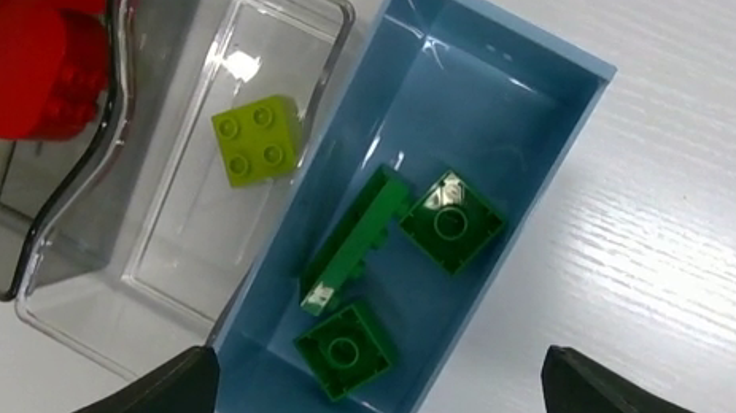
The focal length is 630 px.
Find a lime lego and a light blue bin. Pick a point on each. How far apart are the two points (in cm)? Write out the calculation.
Lime lego: pixel (255, 140), depth ~ 26.1 cm
Light blue bin: pixel (506, 96), depth ~ 25.9 cm
Difference across the image ~ 10.6 cm
Depth difference = 26.1 - 25.9 = 0.2 cm
Distance = sqrt(difference across the image**2 + depth difference**2) = sqrt(10.6**2 + 0.2**2) = 10.6 cm
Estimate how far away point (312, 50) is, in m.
0.27
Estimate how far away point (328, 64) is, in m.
0.27
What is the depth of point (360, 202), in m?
0.25
